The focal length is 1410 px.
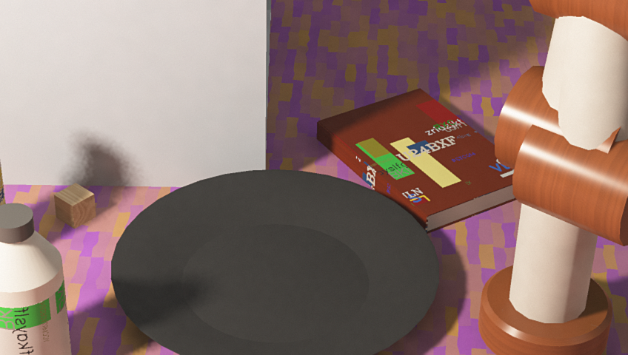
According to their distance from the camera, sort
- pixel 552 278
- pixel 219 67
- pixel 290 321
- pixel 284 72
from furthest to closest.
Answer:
1. pixel 284 72
2. pixel 219 67
3. pixel 290 321
4. pixel 552 278

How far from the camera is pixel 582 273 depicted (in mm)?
1039

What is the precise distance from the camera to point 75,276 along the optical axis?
1147 millimetres

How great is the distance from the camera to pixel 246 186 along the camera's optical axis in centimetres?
122.7

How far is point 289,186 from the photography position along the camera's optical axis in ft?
4.03

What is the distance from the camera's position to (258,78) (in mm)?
1190

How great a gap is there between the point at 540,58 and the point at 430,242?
37.4cm

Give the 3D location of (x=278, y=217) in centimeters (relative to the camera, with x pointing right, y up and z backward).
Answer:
(-3.0, -3.4, -121.0)

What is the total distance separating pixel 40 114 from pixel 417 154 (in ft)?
1.10

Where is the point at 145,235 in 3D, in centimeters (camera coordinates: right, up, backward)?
(-14.0, -4.8, -116.5)

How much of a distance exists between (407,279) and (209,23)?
0.27 m

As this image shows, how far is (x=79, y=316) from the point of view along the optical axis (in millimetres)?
1106

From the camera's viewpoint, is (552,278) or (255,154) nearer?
(552,278)

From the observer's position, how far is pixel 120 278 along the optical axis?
111.3 cm

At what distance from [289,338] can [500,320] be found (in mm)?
162

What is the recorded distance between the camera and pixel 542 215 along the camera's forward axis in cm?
100.9

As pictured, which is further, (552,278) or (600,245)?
(600,245)
